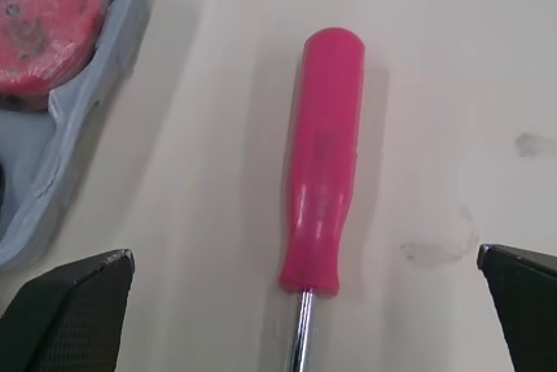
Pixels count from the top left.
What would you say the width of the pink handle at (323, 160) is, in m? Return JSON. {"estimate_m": 0.019}
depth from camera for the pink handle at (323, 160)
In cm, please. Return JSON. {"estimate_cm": 14.5}
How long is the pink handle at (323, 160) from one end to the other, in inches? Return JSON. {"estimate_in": 3.2}
